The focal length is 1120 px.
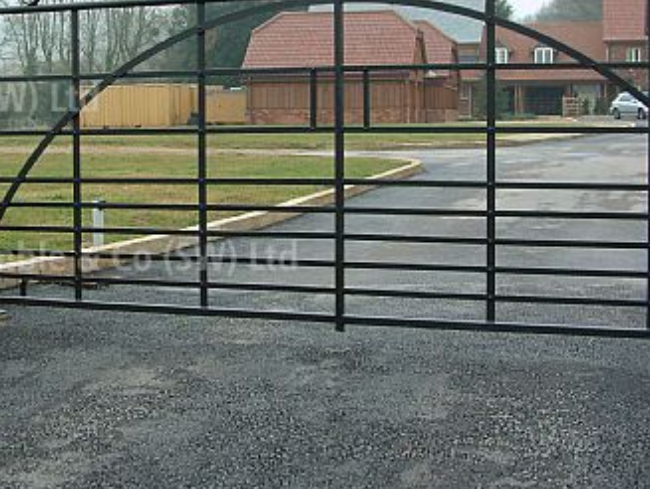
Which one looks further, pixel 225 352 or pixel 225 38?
pixel 225 38

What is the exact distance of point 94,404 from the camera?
5.84m

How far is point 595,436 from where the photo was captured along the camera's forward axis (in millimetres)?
5210

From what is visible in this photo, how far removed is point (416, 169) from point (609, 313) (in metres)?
14.4

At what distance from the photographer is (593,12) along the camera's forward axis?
62624mm

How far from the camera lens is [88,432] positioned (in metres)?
5.42

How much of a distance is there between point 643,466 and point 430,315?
3511mm

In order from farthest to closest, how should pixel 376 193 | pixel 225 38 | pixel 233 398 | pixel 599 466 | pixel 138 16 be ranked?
1. pixel 225 38
2. pixel 138 16
3. pixel 376 193
4. pixel 233 398
5. pixel 599 466

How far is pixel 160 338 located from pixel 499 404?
244cm

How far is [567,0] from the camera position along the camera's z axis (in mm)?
64936

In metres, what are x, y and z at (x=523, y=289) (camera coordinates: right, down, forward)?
(1.67, 0.37, 9.53)

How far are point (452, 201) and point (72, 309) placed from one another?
10024 mm

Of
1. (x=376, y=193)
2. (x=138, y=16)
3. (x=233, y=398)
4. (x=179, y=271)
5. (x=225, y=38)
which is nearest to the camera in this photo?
(x=233, y=398)

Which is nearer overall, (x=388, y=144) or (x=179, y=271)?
(x=179, y=271)

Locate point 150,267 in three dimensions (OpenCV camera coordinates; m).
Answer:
(-1.62, 0.21, 10.31)

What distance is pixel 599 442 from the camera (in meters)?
5.13

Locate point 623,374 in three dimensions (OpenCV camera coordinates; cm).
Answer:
(161, 70, 616)

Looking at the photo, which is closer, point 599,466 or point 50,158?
point 599,466

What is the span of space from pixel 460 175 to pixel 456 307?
1442 centimetres

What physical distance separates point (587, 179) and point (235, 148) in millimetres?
14036

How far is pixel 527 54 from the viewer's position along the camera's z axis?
2090 inches

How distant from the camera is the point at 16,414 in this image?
570 cm

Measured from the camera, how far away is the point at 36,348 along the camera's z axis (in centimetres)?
692
